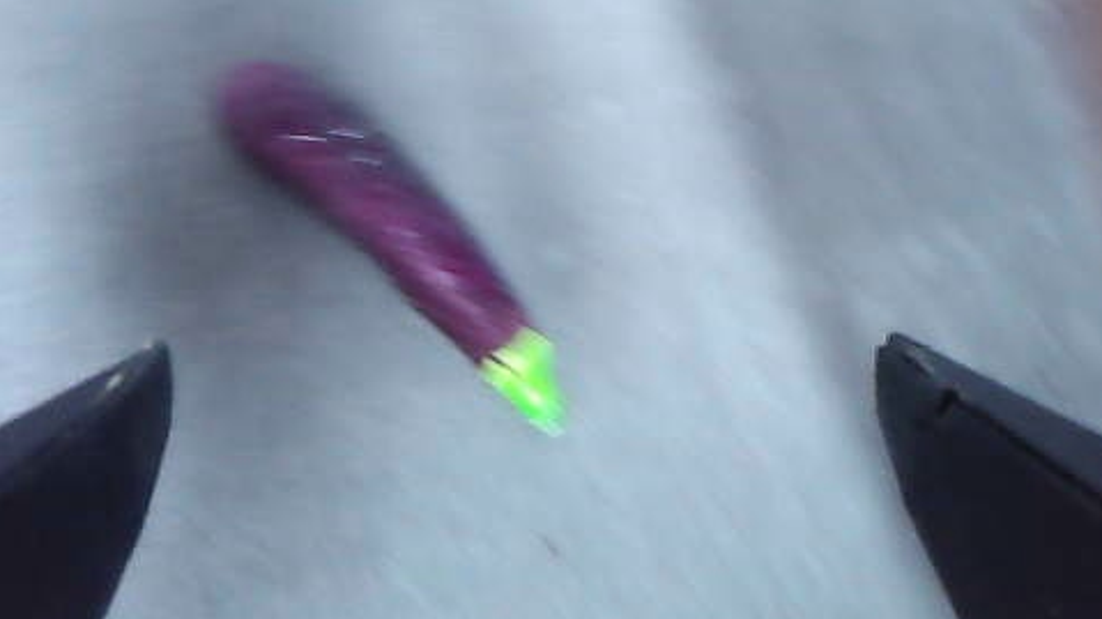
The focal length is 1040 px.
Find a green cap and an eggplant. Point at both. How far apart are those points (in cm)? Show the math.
Green cap: pixel (518, 369), depth ≈ 37.1 cm
Eggplant: pixel (309, 136), depth ≈ 37.5 cm
Gap across the image ≈ 11.2 cm
Depth gap = 37.5 − 37.1 = 0.4 cm
Total distance = √(gap across the image² + depth gap²) = √(11.2² + 0.4²) = 11.2 cm
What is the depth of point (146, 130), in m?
0.406
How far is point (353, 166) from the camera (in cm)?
37.5
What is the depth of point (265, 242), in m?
0.397
